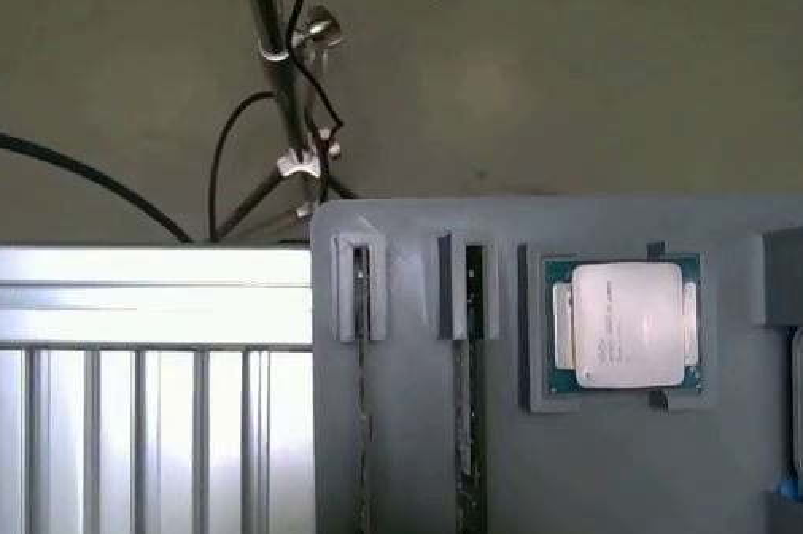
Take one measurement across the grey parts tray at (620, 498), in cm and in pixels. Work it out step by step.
Actual size ≈ 16.9 cm
Edge pixels: (317, 446), (788, 444)
Apparent size = √((788 − 317)² + (446 − 444)²) = 471 px
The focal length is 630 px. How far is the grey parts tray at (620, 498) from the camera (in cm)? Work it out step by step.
Distance = focal length × actual size / apparent size = 630 × 16.9 / 471 = 22.6 cm
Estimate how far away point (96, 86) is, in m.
1.076
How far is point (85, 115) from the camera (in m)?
1.075
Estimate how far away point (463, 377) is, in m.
0.214
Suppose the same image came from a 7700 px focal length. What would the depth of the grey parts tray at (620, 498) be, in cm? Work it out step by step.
Distance = focal length × actual size / apparent size = 7700 × 16.9 / 471 = 276.3 cm
